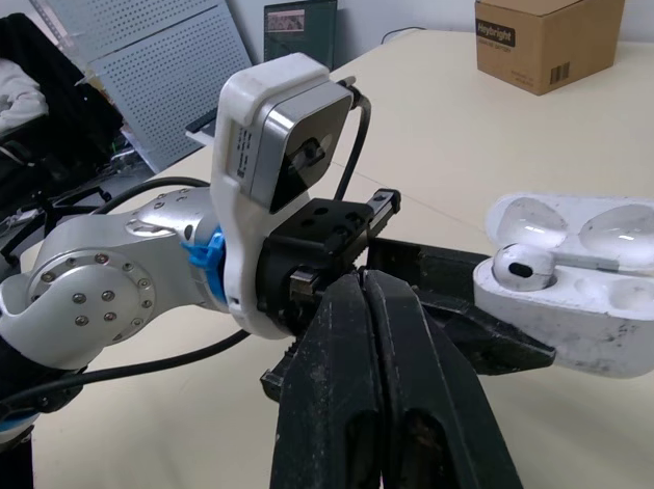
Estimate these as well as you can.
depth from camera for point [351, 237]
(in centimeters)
The distance between the lens and point [351, 237] is 16.3 centimeters.
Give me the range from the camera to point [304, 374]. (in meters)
The range from the camera to point [304, 374] is 0.064 meters.
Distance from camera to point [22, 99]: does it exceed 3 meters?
no
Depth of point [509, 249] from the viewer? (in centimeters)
Seen from the camera, point [509, 249] lies at a depth of 12.3 centimeters.
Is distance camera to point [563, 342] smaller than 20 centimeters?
yes
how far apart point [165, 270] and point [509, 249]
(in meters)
distance from point [165, 270] to point [509, 249] is roughly 0.162 meters
